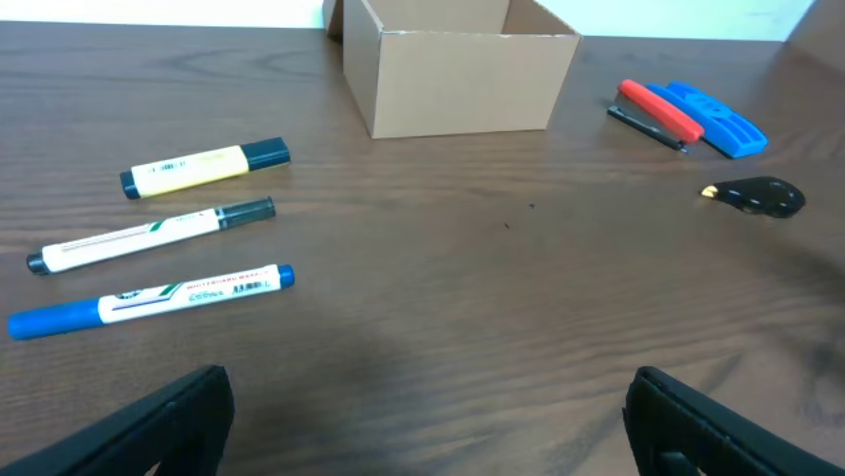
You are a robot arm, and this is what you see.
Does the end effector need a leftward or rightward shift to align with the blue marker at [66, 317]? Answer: left
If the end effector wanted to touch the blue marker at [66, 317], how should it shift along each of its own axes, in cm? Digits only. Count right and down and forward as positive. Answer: (-18.6, 6.2, 10.8)
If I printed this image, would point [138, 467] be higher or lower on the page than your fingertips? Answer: Lower
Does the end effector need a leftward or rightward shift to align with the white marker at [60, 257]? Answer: left
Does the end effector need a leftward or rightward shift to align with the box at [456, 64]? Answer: right
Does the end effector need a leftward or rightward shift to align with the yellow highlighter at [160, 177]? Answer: left
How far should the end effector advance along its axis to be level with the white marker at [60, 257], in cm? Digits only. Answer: 14.3
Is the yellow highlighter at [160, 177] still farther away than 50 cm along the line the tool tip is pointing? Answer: Nope
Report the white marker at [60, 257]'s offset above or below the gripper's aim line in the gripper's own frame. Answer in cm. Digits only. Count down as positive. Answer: 4.5
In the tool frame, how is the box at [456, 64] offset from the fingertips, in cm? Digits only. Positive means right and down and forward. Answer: (2.6, -4.6, 31.5)
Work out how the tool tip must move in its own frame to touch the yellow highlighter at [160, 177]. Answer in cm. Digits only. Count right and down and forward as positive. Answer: (-18.6, 2.1, 21.7)
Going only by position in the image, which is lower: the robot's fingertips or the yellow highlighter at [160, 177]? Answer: The robot's fingertips
